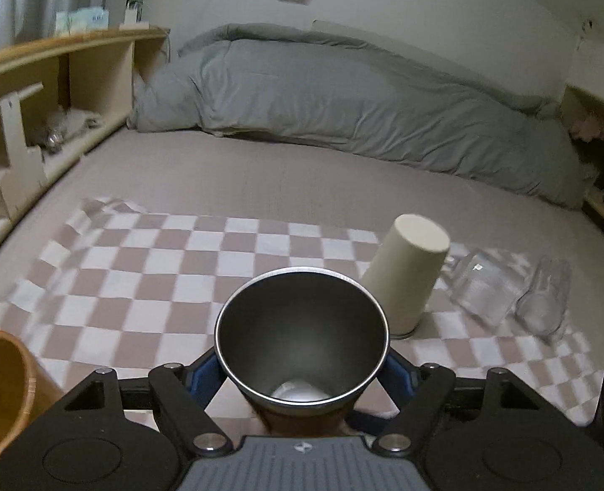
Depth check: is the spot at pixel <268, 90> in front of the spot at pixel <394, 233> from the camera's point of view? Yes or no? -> no
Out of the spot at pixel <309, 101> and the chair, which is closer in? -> I don't see a chair.
